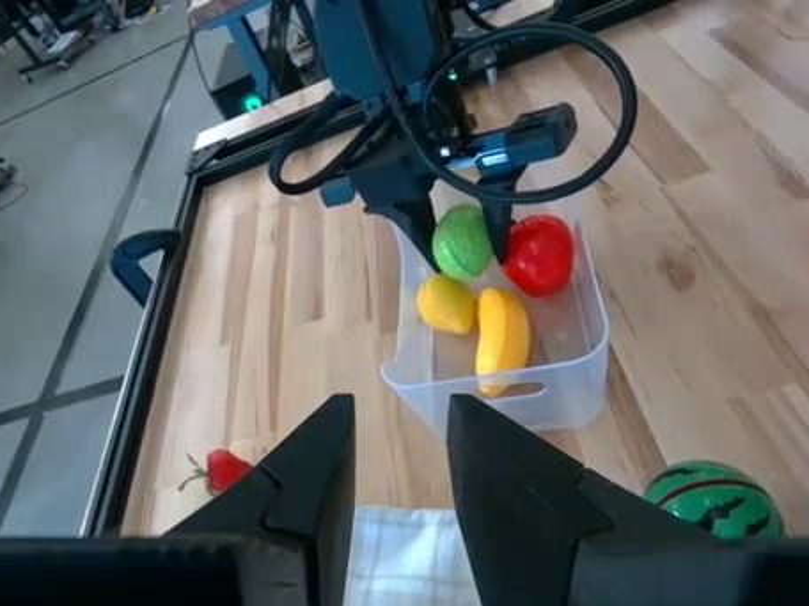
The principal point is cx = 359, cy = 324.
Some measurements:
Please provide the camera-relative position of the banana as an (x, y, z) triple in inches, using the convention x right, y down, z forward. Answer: (4.1, 0.4, 16.4)
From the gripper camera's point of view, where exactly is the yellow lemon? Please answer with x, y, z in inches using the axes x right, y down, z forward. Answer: (2.7, -0.6, 17.7)
